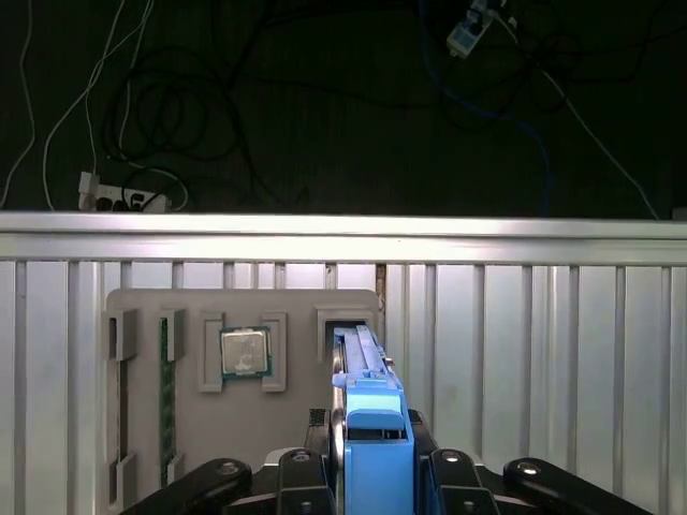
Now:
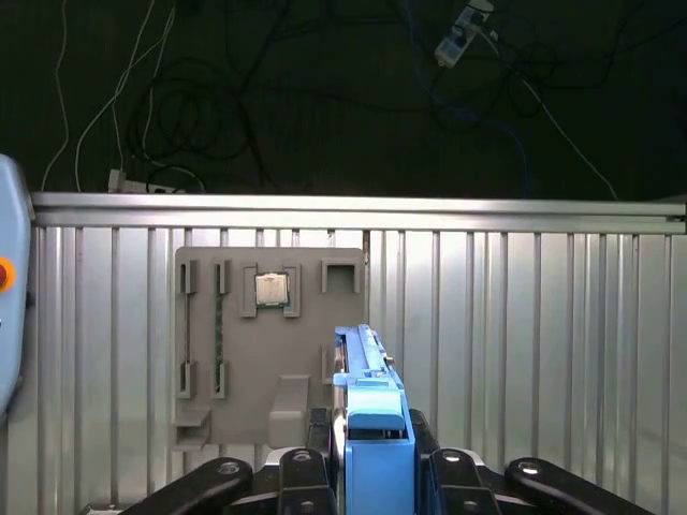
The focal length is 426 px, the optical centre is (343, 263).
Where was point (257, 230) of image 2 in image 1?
[225, 263]
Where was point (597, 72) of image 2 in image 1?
[627, 63]
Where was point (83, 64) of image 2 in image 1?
[51, 53]
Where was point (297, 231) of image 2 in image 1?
[283, 265]
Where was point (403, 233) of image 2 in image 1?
[431, 267]
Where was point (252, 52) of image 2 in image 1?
[242, 40]
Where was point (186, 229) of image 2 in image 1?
[123, 262]
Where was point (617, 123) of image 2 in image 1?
[650, 121]
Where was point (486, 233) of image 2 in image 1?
[549, 267]
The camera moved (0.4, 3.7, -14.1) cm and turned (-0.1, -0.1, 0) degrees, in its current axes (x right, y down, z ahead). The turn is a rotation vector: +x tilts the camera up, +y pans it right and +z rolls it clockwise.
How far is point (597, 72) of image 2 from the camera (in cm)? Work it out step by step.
Match in image 1: (627, 63)
Lens distortion: small
With the camera's turn undone = (627, 63) rotated by (0.1, 0.1, 0) degrees = (628, 62)
Disparity in x = 628 − 597 = 31 px
Pixels from centre = 628 − 343 = 285 px
Depth = (focal length × move right − pixels from centre × move ahead) ÷ disparity = (426 × 0.4 − 285 × (-14.1)) ÷ 31 = (170.4 − (-4018.5)) ÷ 31 = 4188.9 ÷ 31 = 135.1 cm
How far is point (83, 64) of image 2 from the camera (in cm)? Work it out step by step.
Match in image 1: (51, 53)
Lens distortion: small
With the camera's turn undone = (51, 53) rotated by (0.1, 0.1, 0) degrees = (52, 52)
Disparity in x = 52 − 83 = -31 px
Pixels from centre = 52 − 343 = -291 px
Depth = (focal length × move right − pixels from centre × move ahead) ÷ disparity = (426 × 0.4 − (-291) × (-14.1)) ÷ (-31) = (170.4 − 4103.1) ÷ (-31) = -3932.7 ÷ (-31) = 126.9 cm
